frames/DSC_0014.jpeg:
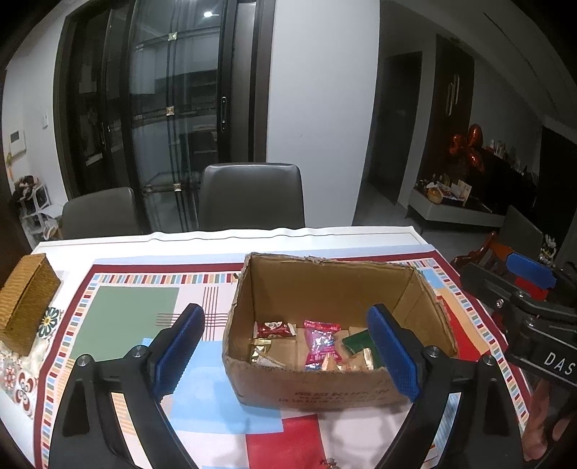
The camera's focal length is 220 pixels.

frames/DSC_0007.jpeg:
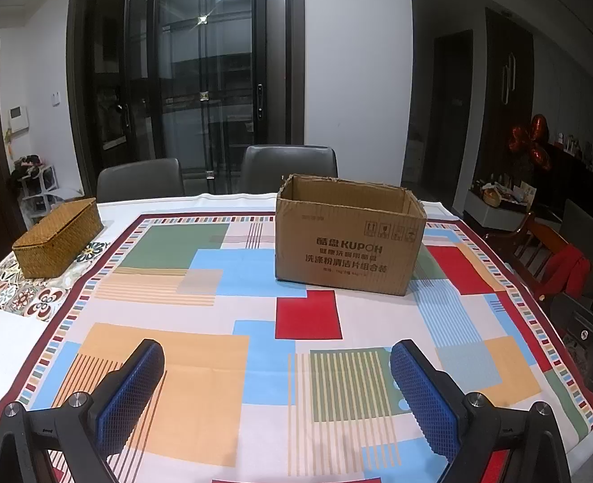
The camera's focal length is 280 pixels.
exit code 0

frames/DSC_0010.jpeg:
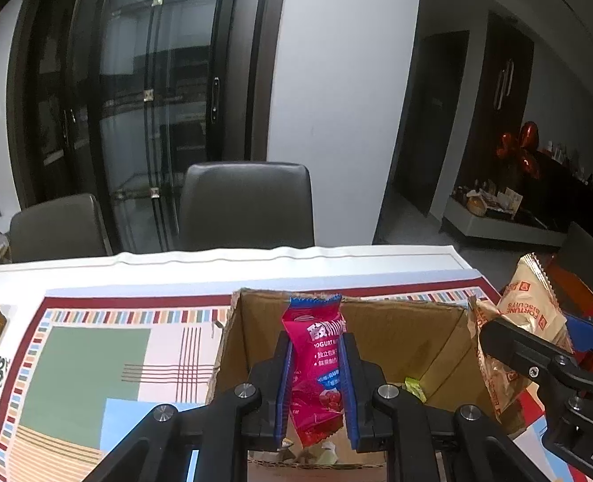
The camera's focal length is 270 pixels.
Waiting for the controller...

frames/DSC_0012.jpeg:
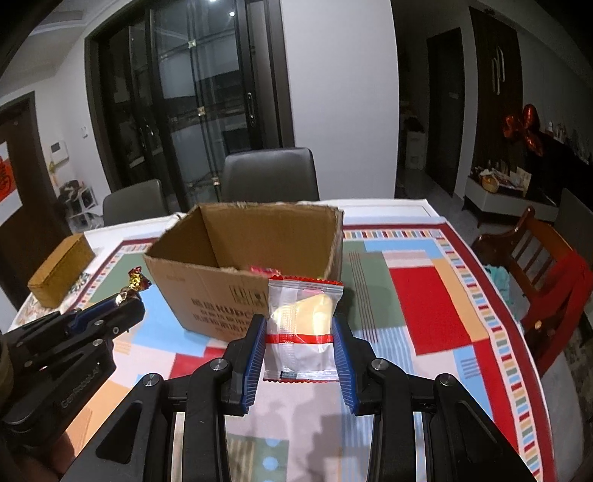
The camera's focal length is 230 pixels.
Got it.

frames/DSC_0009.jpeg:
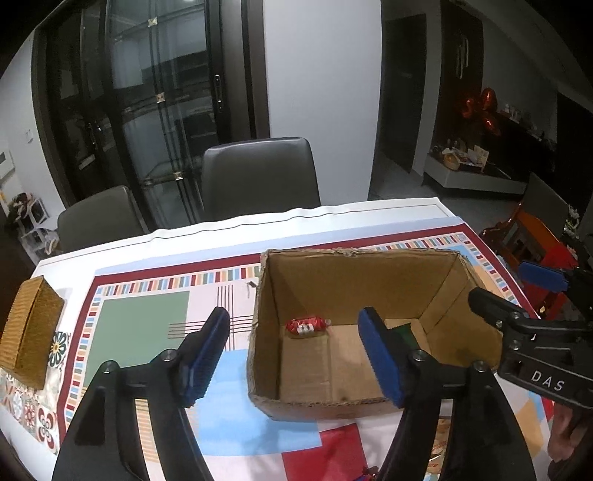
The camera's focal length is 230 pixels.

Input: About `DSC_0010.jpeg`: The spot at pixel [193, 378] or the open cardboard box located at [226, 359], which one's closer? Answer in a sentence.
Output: The open cardboard box located at [226, 359] and the spot at pixel [193, 378] differ in depth, and the closer of them is the open cardboard box located at [226, 359].
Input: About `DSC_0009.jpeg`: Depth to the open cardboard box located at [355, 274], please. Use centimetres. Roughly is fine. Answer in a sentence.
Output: From the lens, the open cardboard box located at [355, 274] is about 25 centimeters away.
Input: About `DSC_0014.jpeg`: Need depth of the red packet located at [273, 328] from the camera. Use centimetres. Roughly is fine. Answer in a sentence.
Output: Measured from the camera, the red packet located at [273, 328] is 32 centimeters away.
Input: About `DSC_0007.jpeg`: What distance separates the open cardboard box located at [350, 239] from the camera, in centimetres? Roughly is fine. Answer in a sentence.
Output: From the lens, the open cardboard box located at [350, 239] is about 42 centimeters away.
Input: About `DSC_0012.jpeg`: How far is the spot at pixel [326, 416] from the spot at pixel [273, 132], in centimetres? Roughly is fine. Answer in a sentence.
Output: In the real scene, the spot at pixel [326, 416] and the spot at pixel [273, 132] are separated by 141 centimeters, point to point.
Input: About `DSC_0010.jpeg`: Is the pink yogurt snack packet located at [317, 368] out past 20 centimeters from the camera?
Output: No.
